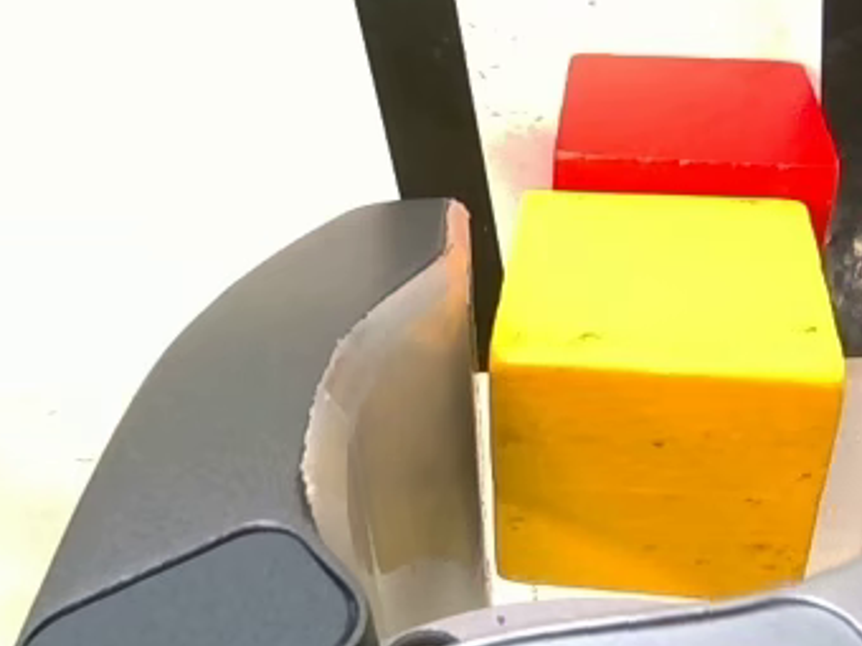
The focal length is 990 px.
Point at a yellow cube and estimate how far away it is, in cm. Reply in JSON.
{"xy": [665, 363], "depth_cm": 11.0}
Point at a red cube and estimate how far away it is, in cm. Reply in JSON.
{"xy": [673, 125], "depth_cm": 15.1}
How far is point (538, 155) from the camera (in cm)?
18.8
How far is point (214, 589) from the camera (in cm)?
7.0
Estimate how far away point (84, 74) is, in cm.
19.3
